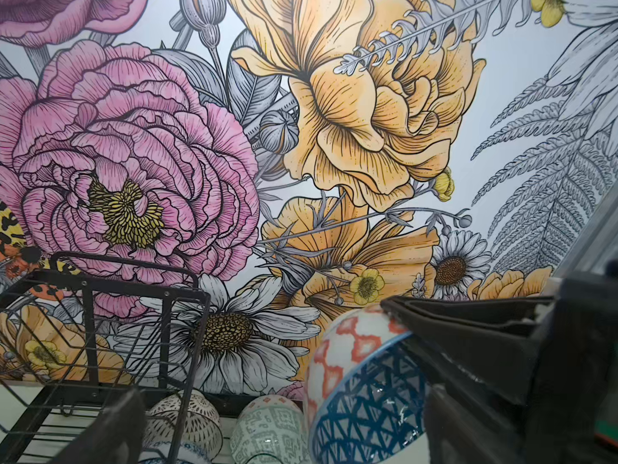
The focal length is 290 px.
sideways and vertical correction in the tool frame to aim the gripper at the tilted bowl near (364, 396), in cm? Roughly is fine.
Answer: Right: 6 cm; down: 9 cm.
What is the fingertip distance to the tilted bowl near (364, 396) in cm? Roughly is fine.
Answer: Around 13 cm.
